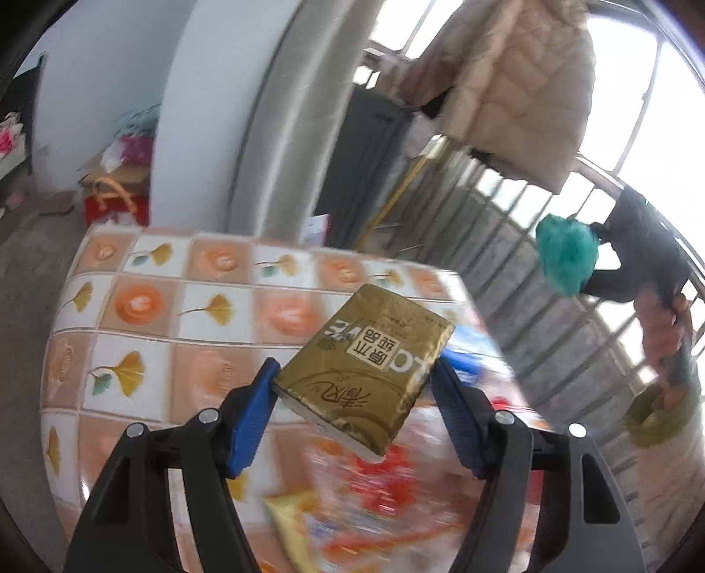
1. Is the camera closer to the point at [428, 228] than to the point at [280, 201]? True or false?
false
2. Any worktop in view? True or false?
true
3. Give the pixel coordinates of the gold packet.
[366, 366]
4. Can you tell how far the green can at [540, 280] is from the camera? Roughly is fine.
green can not found
